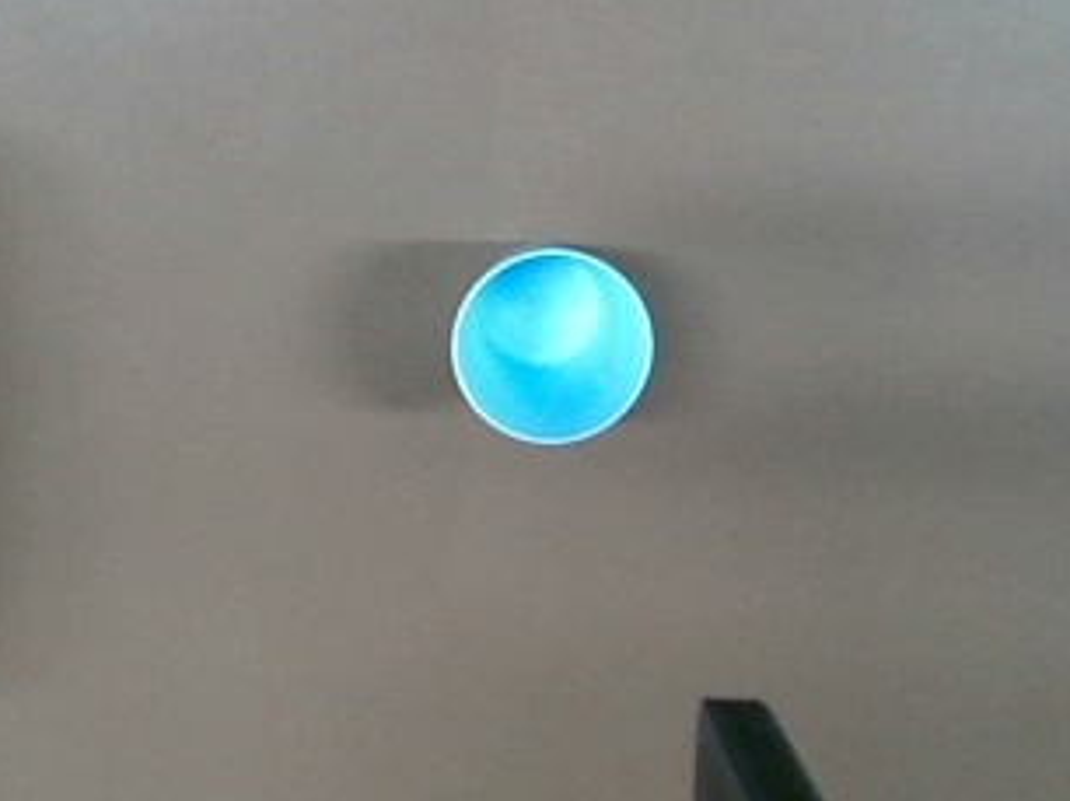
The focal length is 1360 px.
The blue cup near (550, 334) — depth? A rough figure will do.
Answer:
598 millimetres
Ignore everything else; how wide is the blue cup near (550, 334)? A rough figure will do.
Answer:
84 millimetres
